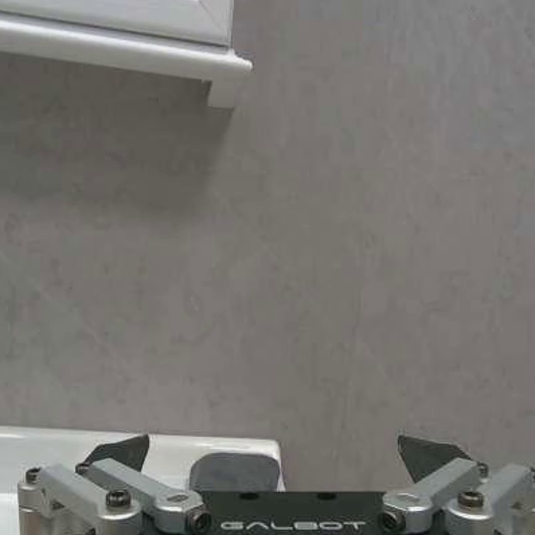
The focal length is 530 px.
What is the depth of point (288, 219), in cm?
57.3
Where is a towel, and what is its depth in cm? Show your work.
Pixel: (234, 471)
Edge pixels: (189, 472), (280, 471)
Apparent size = √((280 − 189)² + (472 − 471)²) = 91 px
True size ≈ 9.2 cm
Depth = focal length × true size / apparent size = 530 × 9.2 / 91 = 53.6 cm
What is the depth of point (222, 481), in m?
0.503
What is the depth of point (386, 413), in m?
0.626
